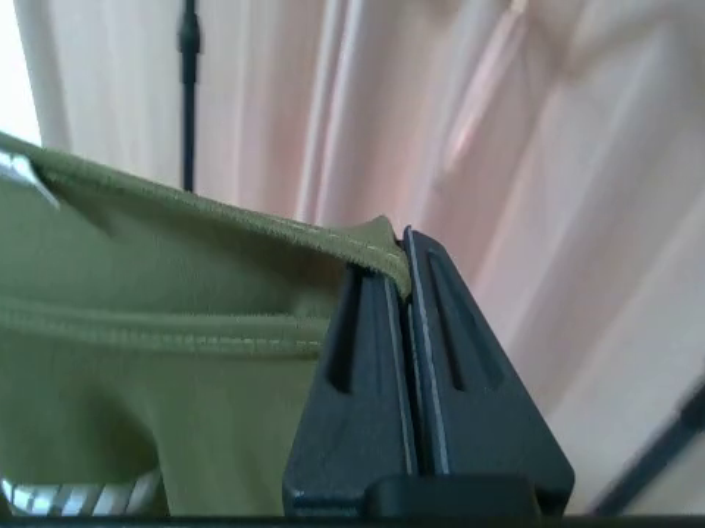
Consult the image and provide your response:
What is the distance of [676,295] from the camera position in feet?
1.681

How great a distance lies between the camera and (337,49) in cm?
63.7

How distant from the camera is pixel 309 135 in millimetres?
743

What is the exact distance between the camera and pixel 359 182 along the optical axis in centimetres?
68.8

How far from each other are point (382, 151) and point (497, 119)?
0.558 feet

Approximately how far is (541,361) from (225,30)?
68.6 cm

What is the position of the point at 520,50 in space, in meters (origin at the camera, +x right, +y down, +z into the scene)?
(0.176, -0.223, 0.494)

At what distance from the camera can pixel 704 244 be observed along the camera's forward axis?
0.474 metres

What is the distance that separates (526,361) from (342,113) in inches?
17.09

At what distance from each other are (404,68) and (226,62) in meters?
0.338

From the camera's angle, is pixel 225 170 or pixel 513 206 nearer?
pixel 513 206

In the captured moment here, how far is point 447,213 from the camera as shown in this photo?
2.117 ft

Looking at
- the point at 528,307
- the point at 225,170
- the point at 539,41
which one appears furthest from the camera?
the point at 225,170

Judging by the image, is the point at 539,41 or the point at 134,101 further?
the point at 134,101

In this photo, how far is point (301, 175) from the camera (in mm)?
786

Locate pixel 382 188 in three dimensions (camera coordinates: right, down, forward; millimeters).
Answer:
(44, -110, 697)

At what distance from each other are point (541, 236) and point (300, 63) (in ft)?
1.332

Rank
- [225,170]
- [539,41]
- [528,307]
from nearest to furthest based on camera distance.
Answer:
[539,41]
[528,307]
[225,170]

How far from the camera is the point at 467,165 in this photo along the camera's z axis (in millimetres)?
596

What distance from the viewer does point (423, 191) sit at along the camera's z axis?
26.35 inches

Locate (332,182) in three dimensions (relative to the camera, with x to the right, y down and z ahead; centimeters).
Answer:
(-3.0, -12.4, 73.0)

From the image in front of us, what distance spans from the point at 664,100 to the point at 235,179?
0.632 m
